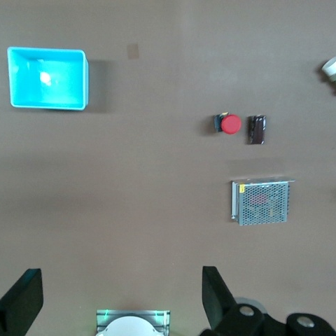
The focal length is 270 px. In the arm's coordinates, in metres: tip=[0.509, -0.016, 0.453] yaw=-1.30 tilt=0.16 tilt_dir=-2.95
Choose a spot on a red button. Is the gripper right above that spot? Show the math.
Red button: pixel (231, 123)
Spot straight below the gripper: (138, 147)
Offset right in the image ≈ 0.183 m
Offset up in the image ≈ 0.056 m
Image right, in the arm's axes = (cos(yaw), sin(yaw)) = (cos(-1.30), sin(-1.30)) = (0.267, -0.964)
Image up, in the arm's axes = (-sin(yaw), cos(yaw)) = (0.964, 0.267)
Move = offset right · image right + offset up · image up = 0.183 · (0.267, -0.964) + 0.056 · (0.964, 0.267) = (0.103, -0.161) m
Goal = tip + move = (0.509, -0.016) + (0.103, -0.161) = (0.612, -0.177) m
Distance to move = √(0.103² + (-0.161)²) = 0.191 m
Lined up (within 0.02 m)? 0.191 ≥ 0.02, so no
